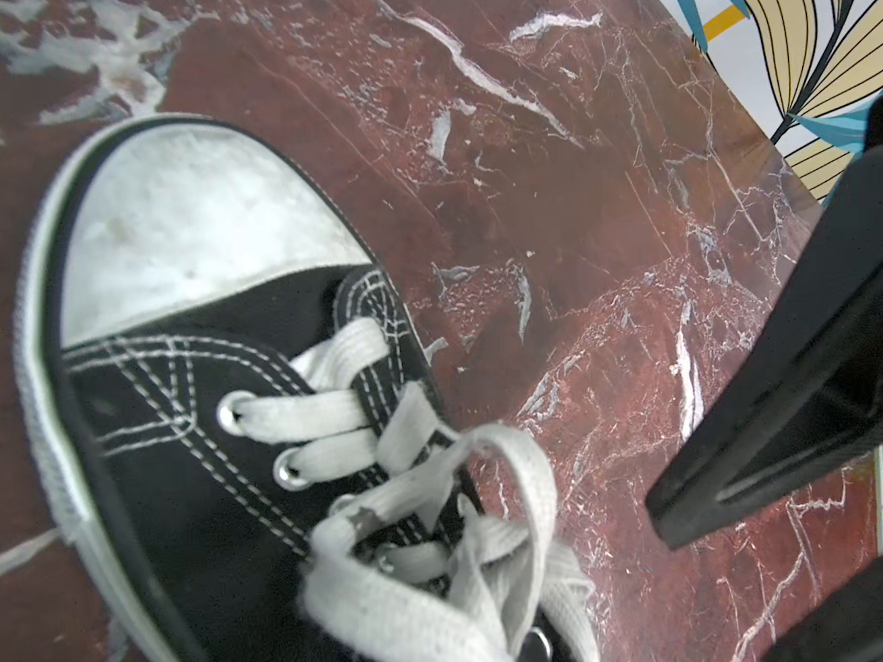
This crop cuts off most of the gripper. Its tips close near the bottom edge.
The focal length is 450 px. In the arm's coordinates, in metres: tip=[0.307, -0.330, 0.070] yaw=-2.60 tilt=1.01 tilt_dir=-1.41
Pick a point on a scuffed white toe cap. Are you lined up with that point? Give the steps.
Scuffed white toe cap: at (199, 217)
Where the gripper would land if it went straight down: (415, 640)
Offset right in the image ≈ -0.076 m
Offset up in the image ≈ 0.085 m
Image right, in the arm's axes = (cos(yaw), sin(yaw)) = (cos(-2.60), sin(-2.60)) = (-0.857, -0.516)
Image up, in the arm's axes = (-sin(yaw), cos(yaw)) = (0.516, -0.857)
Move = offset right * image right + offset up * image up = -0.076 * (-0.857, -0.516) + 0.085 * (0.516, -0.857) = (0.109, -0.034) m
Goal = tip + move = (0.307, -0.330) + (0.109, -0.034) = (0.416, -0.364) m
Length of the move = sqrt(0.109^2 + (-0.034)^2) = 0.114 m
Lined up (within 0.02 m)? 0.114 >= 0.02, so no
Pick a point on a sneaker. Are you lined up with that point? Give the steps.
Sneaker: at (248, 452)
Where the gripper would land if it went straight down: (415, 640)
Offset right in the image ≈ -0.055 m
Offset up in the image ≈ 0.038 m
Image right, in the arm's axes = (cos(yaw), sin(yaw)) = (cos(-2.60), sin(-2.60)) = (-0.857, -0.516)
Image up, in the arm's axes = (-sin(yaw), cos(yaw)) = (0.516, -0.857)
Move = offset right * image right + offset up * image up = -0.055 * (-0.857, -0.516) + 0.038 * (0.516, -0.857) = (0.067, -0.004) m
Goal = tip + move = (0.307, -0.330) + (0.067, -0.004) = (0.374, -0.334) m
Length of the move = sqrt(0.067^2 + (-0.004)^2) = 0.067 m
Lined up (within 0.02 m)? 0.067 >= 0.02, so no
